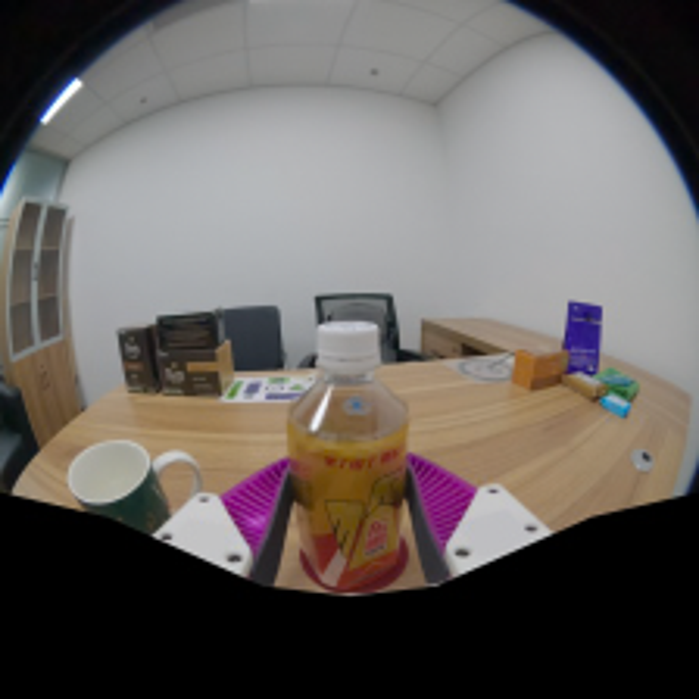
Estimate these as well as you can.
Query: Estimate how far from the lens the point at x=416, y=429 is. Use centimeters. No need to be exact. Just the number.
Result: 39
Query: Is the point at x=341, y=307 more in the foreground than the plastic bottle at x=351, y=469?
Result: No.
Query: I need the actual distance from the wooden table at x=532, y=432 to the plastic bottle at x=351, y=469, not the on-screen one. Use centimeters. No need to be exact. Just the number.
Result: 37
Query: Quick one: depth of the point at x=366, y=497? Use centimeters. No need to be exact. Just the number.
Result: 11
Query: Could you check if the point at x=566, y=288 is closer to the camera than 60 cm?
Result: No.
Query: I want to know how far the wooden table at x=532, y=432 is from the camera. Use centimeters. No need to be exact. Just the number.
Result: 34
